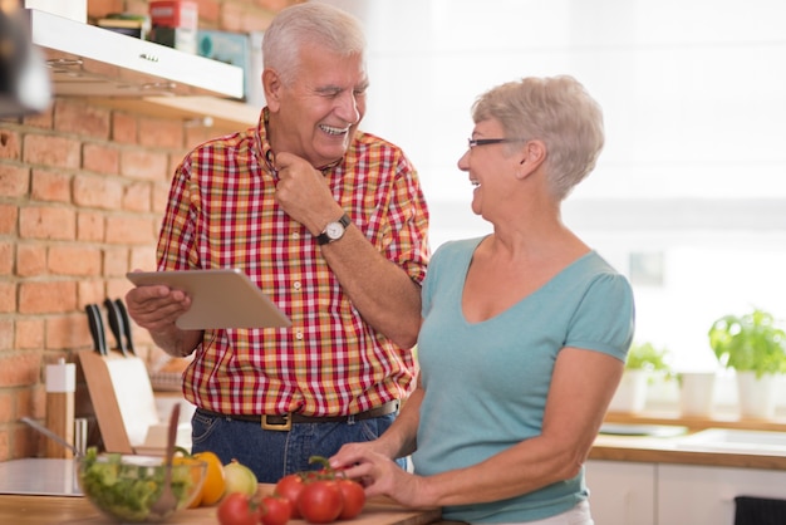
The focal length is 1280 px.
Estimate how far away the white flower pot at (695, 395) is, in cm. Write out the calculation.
Edges: (697, 372), (697, 417)
Physical span across the view ~ 13.0 cm
Apparent span = 417 - 372 = 45 px
Distance from the camera = focal length * physical span / apparent span = 1280 * 13.0 / 45 = 369.8 cm
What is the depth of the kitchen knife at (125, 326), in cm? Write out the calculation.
Edges: (119, 298), (133, 355)
Physical span across the view ~ 15.2 cm
Apparent span = sqrt((133 - 119)**2 + (355 - 298)**2) = 59 px
Distance from the camera = focal length * physical span / apparent span = 1280 * 15.2 / 59 = 329.8 cm
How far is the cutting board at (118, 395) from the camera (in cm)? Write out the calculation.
Edges: (111, 352), (140, 452)
Physical span across the view ~ 25.6 cm
Apparent span = sqrt((140 - 111)**2 + (452 - 352)**2) = 104 px
Distance from the camera = focal length * physical span / apparent span = 1280 * 25.6 / 104 = 315.1 cm
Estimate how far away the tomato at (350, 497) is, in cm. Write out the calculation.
Edges: (348, 479), (348, 519)
Physical span across the view ~ 6.0 cm
Apparent span = 519 - 479 = 40 px
Distance from the camera = focal length * physical span / apparent span = 1280 * 6.0 / 40 = 192.0 cm
